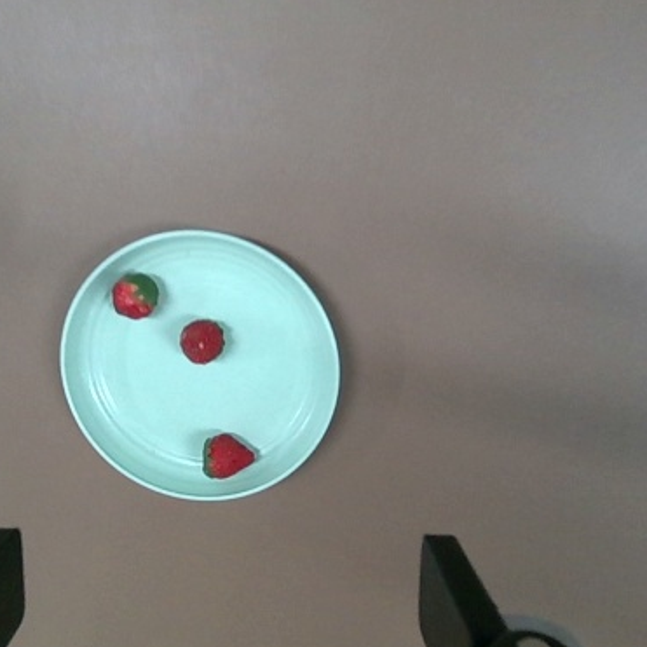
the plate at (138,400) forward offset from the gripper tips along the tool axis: 34.3 centimetres
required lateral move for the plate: Left
